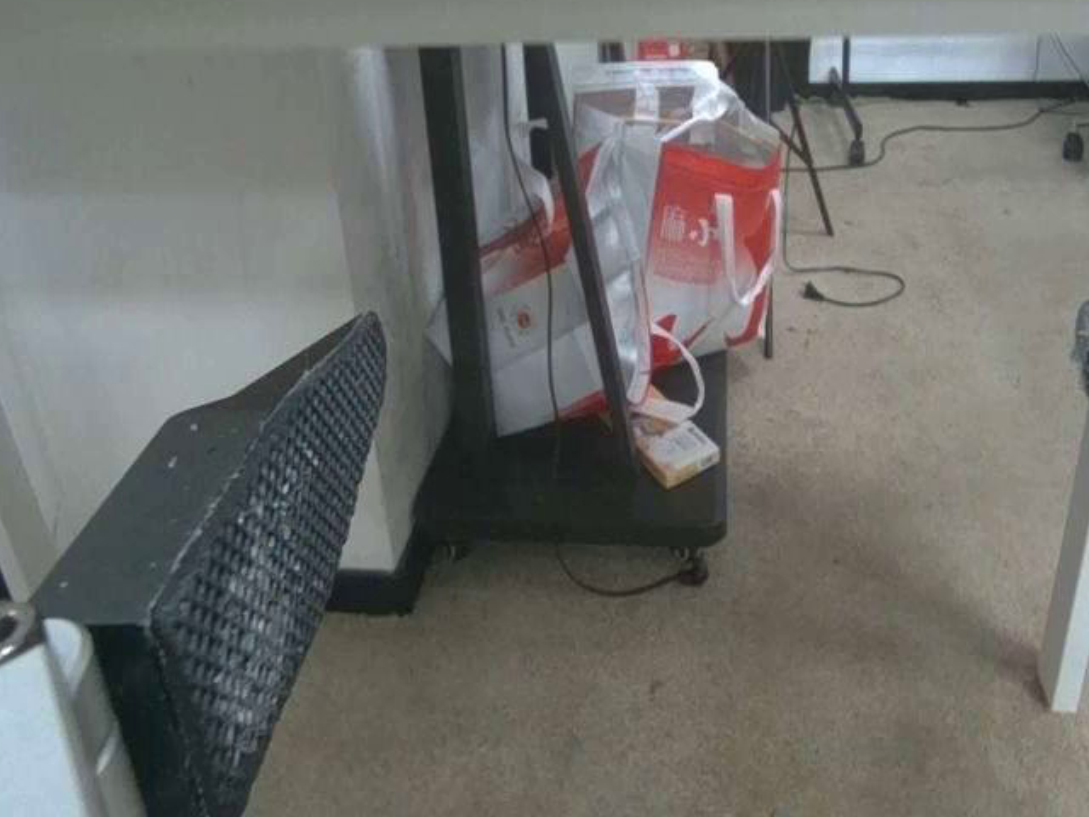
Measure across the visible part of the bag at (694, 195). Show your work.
True size ~ 23.0 cm
Edges: (632, 220), (782, 160)
Apparent size = sqrt((782 - 632)**2 + (220 - 160)**2) = 162 px
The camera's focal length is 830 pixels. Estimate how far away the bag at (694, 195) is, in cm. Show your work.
Distance = focal length * true size / apparent size = 830 * 23.0 / 162 = 117.8 cm
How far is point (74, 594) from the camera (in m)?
0.071
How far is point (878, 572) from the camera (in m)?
1.101
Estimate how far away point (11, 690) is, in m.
0.062
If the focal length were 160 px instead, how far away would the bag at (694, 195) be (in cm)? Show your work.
Distance = focal length * true size / apparent size = 160 * 23.0 / 162 = 22.7 cm
